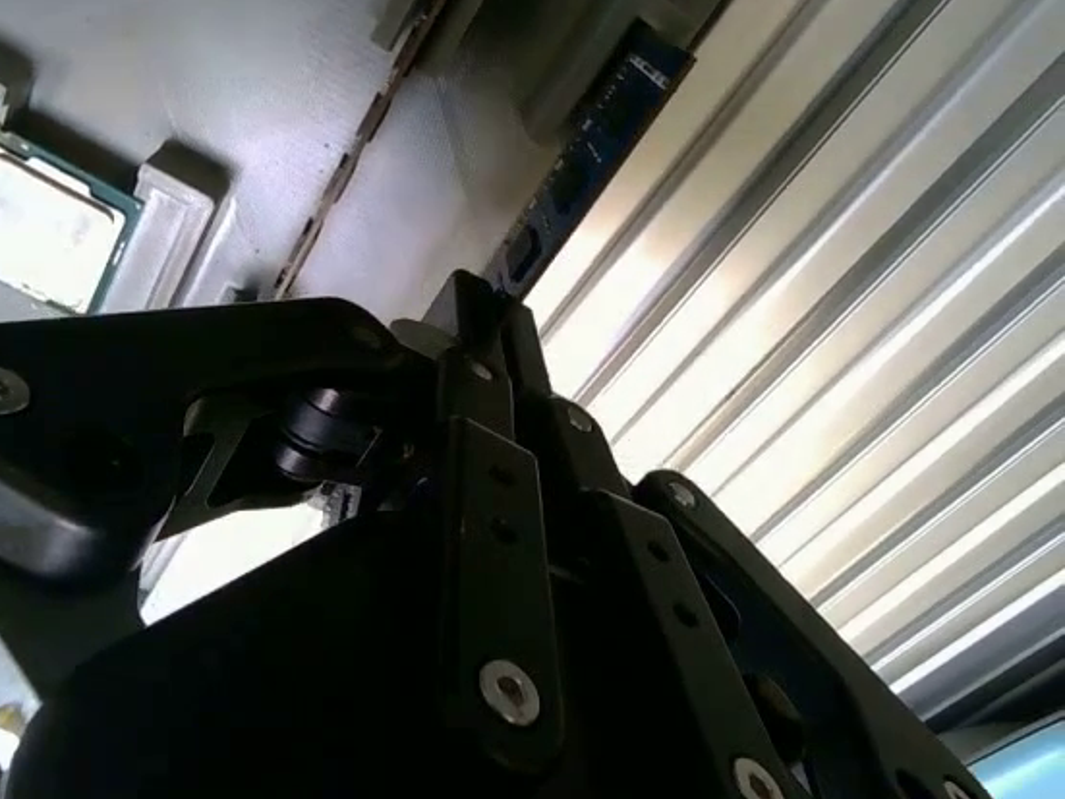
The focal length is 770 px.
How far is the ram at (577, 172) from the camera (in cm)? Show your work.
True size ≈ 5.5 cm
Opposite edges: (501, 287), (666, 39)
Size in the image = √((666 - 501)² + (287 - 39)²) = 298 px
Distance = focal length · true size / size in the image = 770 · 5.5 / 298 = 14.2 cm
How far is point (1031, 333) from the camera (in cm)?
20.5
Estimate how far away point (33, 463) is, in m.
0.069
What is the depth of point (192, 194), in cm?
17.2
